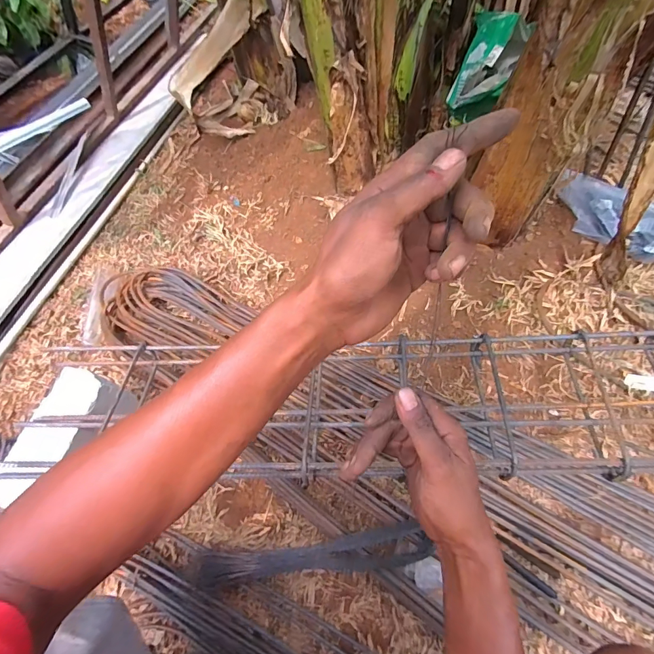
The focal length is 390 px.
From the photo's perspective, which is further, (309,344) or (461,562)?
(461,562)

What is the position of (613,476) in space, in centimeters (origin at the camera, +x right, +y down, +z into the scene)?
(44.8, 23.4, 60.9)

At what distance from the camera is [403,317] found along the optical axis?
975 millimetres

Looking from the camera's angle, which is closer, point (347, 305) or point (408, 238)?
point (347, 305)

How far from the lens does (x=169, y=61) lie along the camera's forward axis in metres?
2.199

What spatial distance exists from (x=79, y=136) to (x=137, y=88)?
58.6 cm

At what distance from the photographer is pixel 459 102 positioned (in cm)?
86.7

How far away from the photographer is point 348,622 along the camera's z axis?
0.690 m

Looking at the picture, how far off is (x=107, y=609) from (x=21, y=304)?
1050mm

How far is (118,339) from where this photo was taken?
1028mm

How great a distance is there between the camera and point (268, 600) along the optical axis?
2.352ft

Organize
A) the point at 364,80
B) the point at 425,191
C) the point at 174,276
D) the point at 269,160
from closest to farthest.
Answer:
the point at 425,191 → the point at 364,80 → the point at 174,276 → the point at 269,160

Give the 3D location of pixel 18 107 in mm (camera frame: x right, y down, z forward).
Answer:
(-1678, -1191, 2119)

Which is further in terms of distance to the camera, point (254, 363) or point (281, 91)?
point (281, 91)

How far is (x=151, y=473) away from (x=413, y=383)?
0.757 meters

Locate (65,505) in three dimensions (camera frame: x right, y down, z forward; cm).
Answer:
(-16.1, 11.0, 24.0)

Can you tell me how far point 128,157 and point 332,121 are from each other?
1053 millimetres

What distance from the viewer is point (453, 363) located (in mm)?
938

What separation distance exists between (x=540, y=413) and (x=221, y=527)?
0.728m

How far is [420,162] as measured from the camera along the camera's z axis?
0.812ft

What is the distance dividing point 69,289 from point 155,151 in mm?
789

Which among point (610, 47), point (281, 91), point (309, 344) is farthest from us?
point (281, 91)

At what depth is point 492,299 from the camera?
94.2 centimetres
